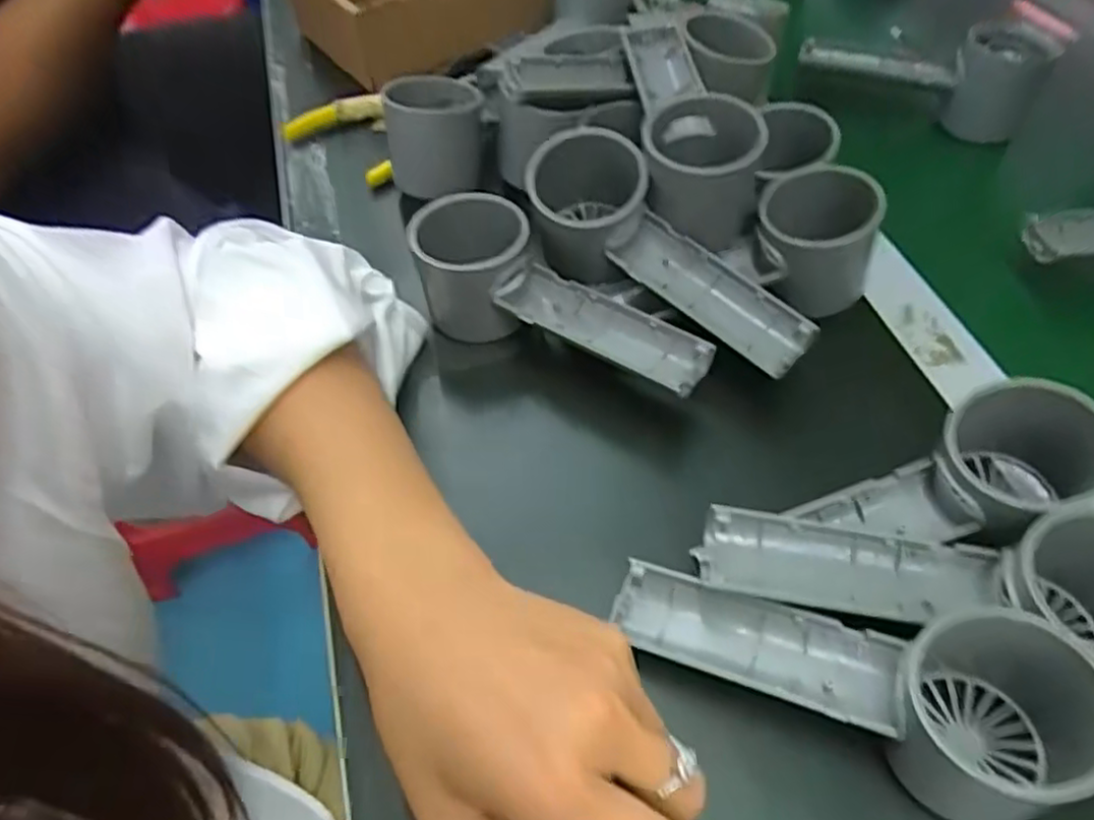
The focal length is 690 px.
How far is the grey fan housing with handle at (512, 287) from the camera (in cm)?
33.9
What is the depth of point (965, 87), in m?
0.438
